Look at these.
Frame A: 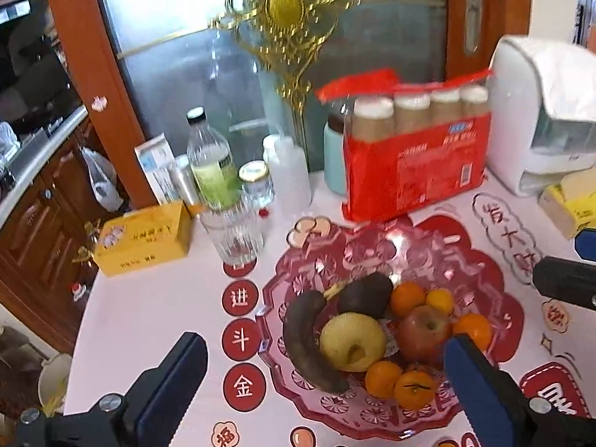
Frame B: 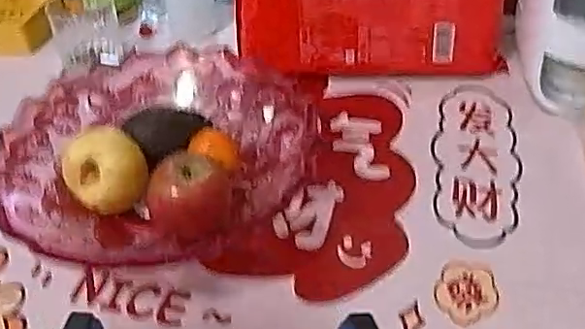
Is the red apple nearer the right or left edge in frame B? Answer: left
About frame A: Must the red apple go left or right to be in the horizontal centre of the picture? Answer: left
